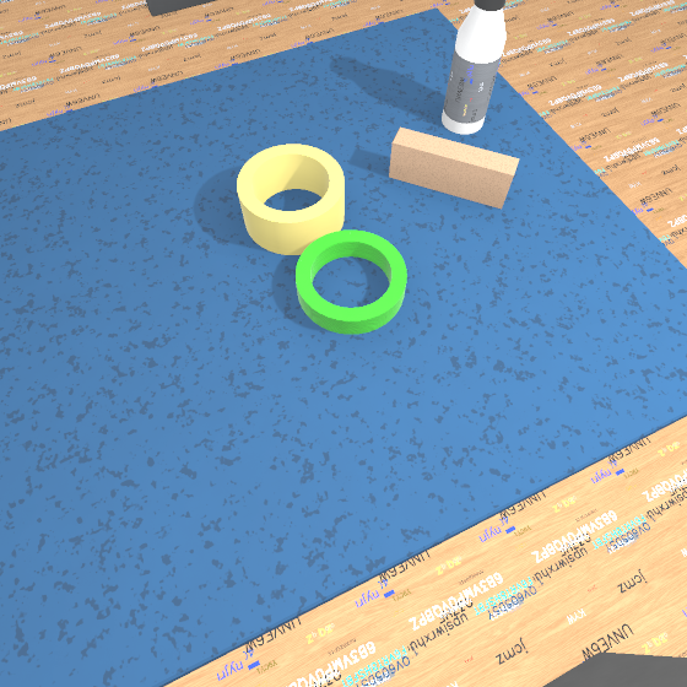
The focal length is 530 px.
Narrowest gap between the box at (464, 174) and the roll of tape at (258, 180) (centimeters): 6.3 centimetres
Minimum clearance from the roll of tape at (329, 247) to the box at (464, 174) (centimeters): 10.0 centimetres
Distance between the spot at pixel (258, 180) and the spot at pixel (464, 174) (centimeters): 21.0 centimetres
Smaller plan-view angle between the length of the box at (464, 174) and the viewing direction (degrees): 68°
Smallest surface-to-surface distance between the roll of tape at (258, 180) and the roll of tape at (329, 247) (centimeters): 0.5 centimetres
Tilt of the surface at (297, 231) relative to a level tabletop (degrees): 90°
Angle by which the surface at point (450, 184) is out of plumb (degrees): 0°
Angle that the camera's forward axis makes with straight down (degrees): 29°
